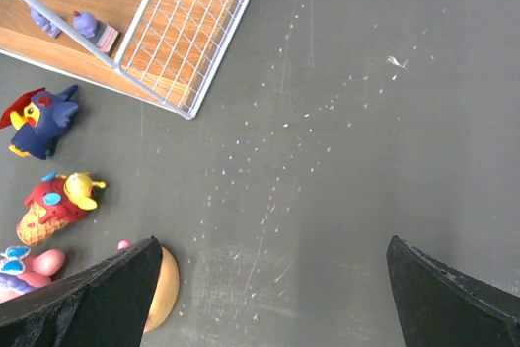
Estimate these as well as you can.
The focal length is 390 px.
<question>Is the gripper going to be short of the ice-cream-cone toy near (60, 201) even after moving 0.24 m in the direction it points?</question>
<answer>No.</answer>
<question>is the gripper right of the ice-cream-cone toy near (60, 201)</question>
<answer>Yes.</answer>
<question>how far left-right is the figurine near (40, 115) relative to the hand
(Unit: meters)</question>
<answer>0.20 m to the left.</answer>
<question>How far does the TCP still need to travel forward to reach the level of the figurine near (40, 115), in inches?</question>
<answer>Around 7 in.</answer>
